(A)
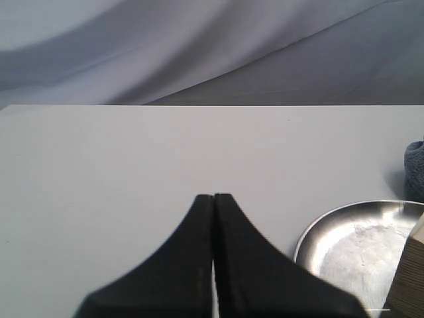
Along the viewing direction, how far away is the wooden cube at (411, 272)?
roughly 25.0 centimetres
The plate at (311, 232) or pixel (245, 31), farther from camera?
pixel (245, 31)
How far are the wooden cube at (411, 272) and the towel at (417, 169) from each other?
roughly 19.2 centimetres
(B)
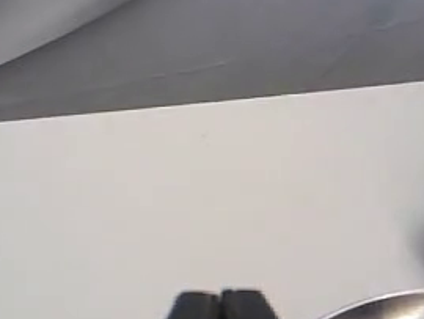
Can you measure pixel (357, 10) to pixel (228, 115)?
roughly 63.8 centimetres
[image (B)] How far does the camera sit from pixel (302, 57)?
roughly 126.3 centimetres
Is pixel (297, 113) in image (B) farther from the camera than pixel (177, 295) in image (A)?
yes
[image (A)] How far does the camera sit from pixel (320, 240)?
roughly 35.2 centimetres
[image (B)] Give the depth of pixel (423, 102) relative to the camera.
roughly 67.8 centimetres
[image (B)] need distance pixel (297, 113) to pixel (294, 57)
roughly 60.3 centimetres
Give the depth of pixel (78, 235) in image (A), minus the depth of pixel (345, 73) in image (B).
-91.4 centimetres
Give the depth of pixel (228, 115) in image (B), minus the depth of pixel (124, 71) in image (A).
-44.8 centimetres
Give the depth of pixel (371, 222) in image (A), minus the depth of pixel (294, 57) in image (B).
-88.6 centimetres
